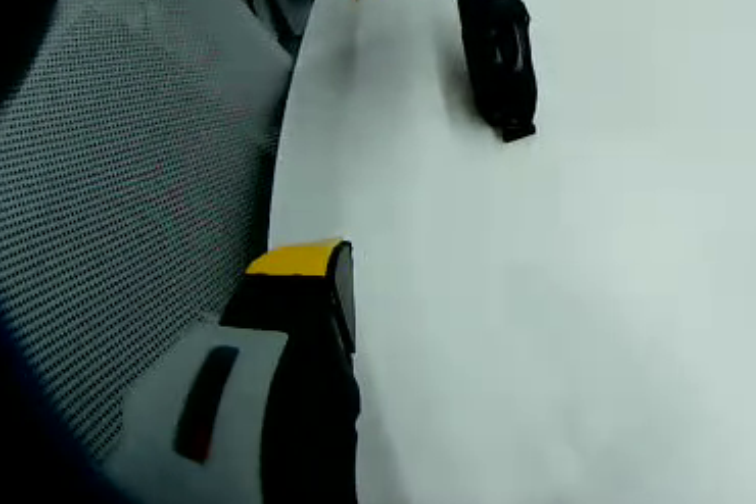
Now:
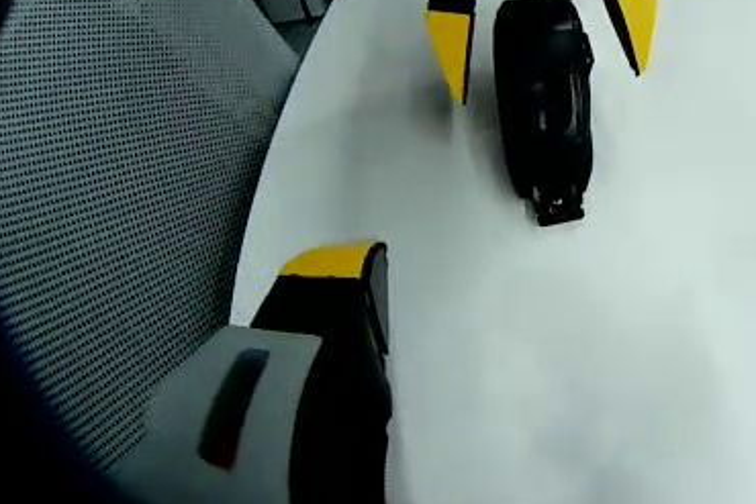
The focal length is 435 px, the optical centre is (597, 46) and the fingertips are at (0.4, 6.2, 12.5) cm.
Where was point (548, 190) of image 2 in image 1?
[506, 112]
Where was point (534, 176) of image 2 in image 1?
[496, 100]
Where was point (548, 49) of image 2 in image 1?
[498, 7]
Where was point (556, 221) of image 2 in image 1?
[513, 137]
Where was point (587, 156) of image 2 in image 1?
[532, 88]
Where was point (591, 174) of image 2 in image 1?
[537, 105]
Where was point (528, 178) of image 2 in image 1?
[491, 104]
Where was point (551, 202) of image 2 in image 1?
[509, 121]
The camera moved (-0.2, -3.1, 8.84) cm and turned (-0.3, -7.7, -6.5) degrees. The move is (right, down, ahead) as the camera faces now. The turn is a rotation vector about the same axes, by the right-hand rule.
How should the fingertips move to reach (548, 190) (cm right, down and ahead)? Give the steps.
Same point in image 1: (506, 112)
Lens distortion: small
Corrected for the turn = (506, 112) rotated by (0.3, 7.7, 6.5) degrees = (559, 101)
Parallax in y = 101 - 190 = -89 px
Pixels from centre = 101 - 46 = 55 px
Depth = (focal length · move down - pixels from centre · move ahead) / parallax = (435 · (-3.1) - 55 · 8.84) / (-89) = (-1348.5 - 486.2) / (-89) = -1834.7 / (-89) = 20.6 cm
Right of the camera ≈ -2.4 cm
Down from the camera ≈ 7.2 cm
Offset = (right, down, depth) - fingertips = (-2.4, 7.2, 20.6) - (0.4, 6.2, 12.5) = (-2.8, 1.0, 8.1) cm
Would the fingertips close on that exact spot? no
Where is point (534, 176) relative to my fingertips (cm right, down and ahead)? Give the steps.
Same point in image 1: (496, 100)
Lens distortion: small
Corrected for the turn = (496, 100) rotated by (0.3, 7.7, 6.5) degrees = (551, 88)
Parallax in y = 88 - 176 = -88 px
Pixels from centre = 88 - 46 = 42 px
Depth = (focal length · move down - pixels from centre · move ahead) / parallax = (435 · (-3.1) - 42 · 8.84) / (-88) = (-1348.5 - 371.28) / (-88) = -1719.78 / (-88) = 19.5 cm
Right of the camera ≈ -2.9 cm
Down from the camera ≈ 6.1 cm
Offset = (right, down, depth) - fingertips = (-2.9, 6.1, 19.5) - (0.4, 6.2, 12.5) = (-3.3, -0.1, 7.0) cm
Would the fingertips close on that exact spot? no
